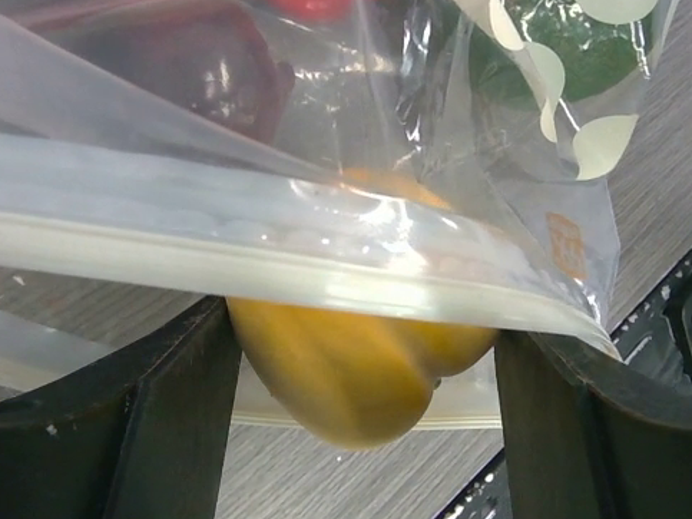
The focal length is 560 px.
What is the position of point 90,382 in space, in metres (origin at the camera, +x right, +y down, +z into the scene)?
(-0.039, 0.019, 0.088)

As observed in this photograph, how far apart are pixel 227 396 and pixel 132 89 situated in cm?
9.1

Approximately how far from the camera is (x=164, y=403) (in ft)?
0.31

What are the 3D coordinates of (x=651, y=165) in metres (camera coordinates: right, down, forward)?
(0.166, -0.051, 0.294)

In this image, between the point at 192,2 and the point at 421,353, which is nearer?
the point at 421,353

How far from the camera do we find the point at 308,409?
0.386 feet

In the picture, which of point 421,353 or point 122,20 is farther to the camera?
point 122,20

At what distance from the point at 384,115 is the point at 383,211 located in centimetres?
8.4

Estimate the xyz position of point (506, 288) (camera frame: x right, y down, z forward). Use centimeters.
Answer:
(3.1, 0.6, 10.8)

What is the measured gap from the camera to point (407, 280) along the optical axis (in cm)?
9.9

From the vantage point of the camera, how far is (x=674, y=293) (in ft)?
1.04

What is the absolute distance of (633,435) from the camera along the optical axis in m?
0.07

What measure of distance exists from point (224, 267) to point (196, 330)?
0.03 m

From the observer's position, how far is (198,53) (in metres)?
0.17

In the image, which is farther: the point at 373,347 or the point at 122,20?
the point at 122,20

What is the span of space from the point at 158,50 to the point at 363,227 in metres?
0.10

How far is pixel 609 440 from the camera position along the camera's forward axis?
7.1cm

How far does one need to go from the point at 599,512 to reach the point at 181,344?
74mm

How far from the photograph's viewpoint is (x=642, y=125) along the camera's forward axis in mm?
286

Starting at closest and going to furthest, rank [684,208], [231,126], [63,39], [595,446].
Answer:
[595,446]
[63,39]
[231,126]
[684,208]

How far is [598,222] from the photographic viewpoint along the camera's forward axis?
0.28m

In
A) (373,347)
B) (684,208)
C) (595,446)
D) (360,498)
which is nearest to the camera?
(595,446)
